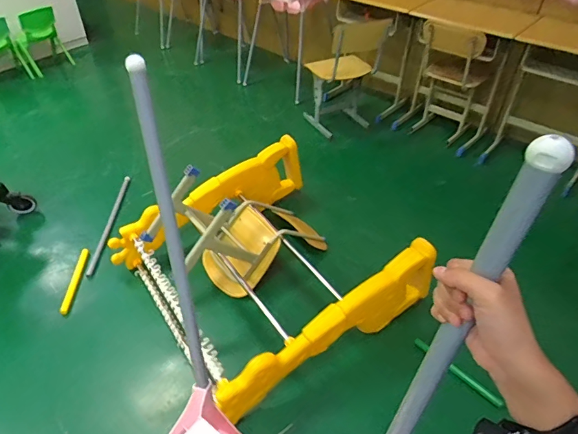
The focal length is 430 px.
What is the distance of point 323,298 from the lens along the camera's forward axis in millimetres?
1973

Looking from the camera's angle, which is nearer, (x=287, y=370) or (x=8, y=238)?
(x=287, y=370)

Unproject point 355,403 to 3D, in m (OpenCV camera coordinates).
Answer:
(0.256, 0.729, 1.666)

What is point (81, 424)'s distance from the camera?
1.515 m

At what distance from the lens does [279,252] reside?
1965mm

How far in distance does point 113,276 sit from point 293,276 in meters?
0.848

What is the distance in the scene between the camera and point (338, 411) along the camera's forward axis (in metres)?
1.636

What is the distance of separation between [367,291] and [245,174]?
90.0 cm

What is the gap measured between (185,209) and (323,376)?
86.8cm

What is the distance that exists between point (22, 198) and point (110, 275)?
75.0 centimetres

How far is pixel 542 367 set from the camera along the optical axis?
358 mm

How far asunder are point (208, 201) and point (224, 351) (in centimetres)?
72.2

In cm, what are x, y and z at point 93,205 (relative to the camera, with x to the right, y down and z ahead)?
(-110.8, -6.7, 238.1)

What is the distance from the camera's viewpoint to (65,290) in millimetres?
2001

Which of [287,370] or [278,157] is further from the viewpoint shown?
[278,157]

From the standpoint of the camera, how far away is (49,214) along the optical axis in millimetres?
2383

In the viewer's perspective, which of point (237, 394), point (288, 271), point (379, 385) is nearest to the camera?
point (237, 394)

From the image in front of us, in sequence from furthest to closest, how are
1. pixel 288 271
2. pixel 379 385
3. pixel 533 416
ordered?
pixel 288 271 > pixel 379 385 > pixel 533 416

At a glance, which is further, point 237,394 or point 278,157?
point 278,157

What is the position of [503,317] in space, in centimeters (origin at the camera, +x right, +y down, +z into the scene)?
(17.3, 8.1, 34.8)

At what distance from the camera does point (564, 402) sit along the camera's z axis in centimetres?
35.2

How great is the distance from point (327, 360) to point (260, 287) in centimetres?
53.5

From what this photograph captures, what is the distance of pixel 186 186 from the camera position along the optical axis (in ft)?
5.773
